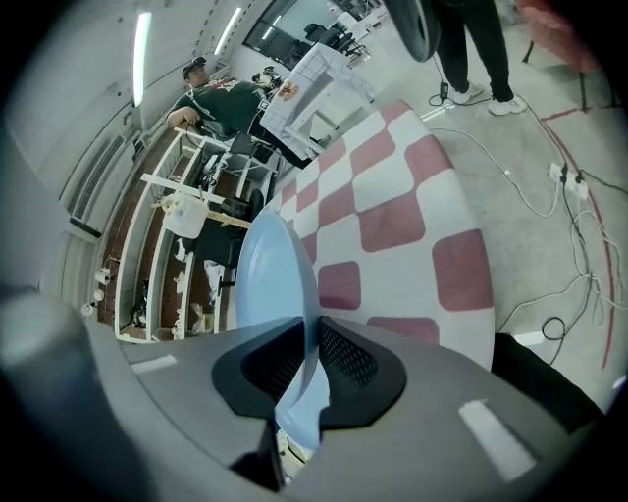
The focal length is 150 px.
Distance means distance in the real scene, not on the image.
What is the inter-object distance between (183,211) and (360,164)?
0.385 metres

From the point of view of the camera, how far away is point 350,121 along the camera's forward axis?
1.299m

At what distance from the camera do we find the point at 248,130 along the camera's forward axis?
94.1 cm

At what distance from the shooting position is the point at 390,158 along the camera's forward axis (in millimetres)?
187

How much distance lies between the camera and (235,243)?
4.214 ft

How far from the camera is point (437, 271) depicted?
0.123 metres

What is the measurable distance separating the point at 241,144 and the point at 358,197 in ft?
8.062

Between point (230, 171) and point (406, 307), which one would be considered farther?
point (230, 171)

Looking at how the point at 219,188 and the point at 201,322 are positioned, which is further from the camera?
the point at 219,188

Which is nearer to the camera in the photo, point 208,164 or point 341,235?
point 341,235

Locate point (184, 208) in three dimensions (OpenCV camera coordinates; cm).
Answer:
(-29.9, -8.5, 27.0)

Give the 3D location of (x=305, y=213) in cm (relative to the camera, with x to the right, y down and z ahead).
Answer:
(-2.3, -7.3, 33.2)

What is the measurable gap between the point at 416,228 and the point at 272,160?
307.6cm

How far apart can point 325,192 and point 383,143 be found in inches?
5.49

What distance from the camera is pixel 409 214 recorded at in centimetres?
15.6

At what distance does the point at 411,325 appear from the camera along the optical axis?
129 mm

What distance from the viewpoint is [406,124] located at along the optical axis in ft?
0.546

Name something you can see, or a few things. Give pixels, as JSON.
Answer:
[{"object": "large blue plate", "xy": [268, 279]}]
